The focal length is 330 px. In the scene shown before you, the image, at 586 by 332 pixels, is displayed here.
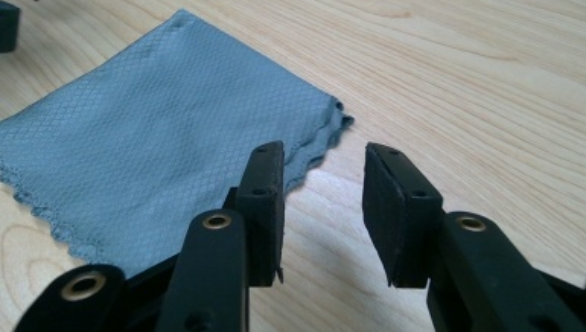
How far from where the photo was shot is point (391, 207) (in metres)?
0.08

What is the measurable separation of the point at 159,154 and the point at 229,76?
5.6 centimetres

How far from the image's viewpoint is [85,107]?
17.2 cm

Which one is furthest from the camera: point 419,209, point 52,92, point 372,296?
point 52,92

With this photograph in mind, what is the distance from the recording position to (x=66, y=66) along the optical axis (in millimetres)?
190

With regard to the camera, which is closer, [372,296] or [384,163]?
[384,163]

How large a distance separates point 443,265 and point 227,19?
19.0cm

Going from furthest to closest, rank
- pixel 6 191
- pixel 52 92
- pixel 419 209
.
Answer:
pixel 52 92 > pixel 6 191 > pixel 419 209

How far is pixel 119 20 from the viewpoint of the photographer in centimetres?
20.9

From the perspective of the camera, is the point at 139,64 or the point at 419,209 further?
the point at 139,64

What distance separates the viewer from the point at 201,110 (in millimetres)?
167

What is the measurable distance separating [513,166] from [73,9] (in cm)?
27.4

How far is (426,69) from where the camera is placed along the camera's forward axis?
0.17m

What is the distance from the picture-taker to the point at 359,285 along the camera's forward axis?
0.12 meters

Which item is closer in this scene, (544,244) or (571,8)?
(544,244)

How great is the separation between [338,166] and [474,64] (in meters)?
0.10

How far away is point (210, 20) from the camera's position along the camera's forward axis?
0.671 ft

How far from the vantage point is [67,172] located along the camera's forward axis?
0.503 feet

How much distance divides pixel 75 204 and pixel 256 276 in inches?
4.26

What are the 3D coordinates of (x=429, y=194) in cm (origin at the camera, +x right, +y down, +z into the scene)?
(3.0, 0.6, 7.1)

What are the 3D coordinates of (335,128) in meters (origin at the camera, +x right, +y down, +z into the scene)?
(0.020, -0.018, 0.156)

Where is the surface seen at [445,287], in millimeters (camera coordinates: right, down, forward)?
(32, 25, 68)

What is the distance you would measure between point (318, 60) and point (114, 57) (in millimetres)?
116
